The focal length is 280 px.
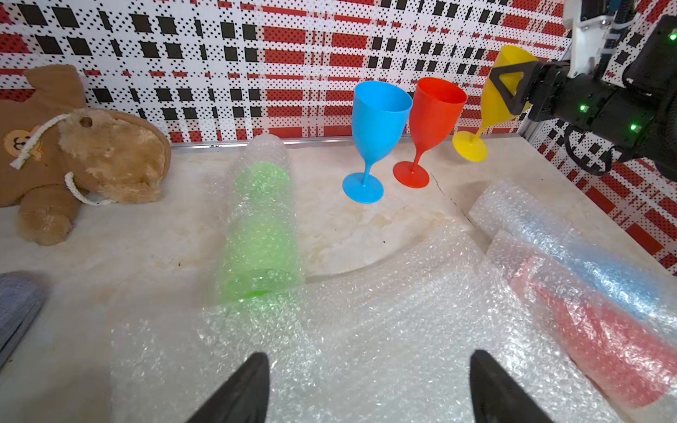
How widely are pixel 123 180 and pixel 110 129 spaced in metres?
0.06

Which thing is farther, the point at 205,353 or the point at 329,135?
the point at 329,135

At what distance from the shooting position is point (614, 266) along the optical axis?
1.115ft

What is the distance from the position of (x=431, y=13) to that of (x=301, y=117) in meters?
0.31

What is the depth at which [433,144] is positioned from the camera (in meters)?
0.47

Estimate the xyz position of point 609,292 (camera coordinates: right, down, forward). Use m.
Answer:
(0.348, 0.098, 0.327)

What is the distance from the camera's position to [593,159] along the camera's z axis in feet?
2.00

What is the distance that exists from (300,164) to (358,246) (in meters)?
0.20

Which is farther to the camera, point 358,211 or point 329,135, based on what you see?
point 329,135

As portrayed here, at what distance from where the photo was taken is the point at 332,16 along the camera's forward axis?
47.1 centimetres

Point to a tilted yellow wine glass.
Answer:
(495, 118)

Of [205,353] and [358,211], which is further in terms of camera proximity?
[358,211]

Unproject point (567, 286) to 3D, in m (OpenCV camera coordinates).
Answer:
(0.279, 0.085, 0.315)

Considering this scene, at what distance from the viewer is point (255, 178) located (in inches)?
14.69

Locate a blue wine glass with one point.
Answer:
(376, 132)

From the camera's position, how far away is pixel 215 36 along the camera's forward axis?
1.487 ft

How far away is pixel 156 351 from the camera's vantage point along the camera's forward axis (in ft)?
0.70

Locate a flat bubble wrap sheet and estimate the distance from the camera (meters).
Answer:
[374, 306], 0.357 meters

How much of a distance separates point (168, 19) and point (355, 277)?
43.3cm

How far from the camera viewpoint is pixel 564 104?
0.34 m
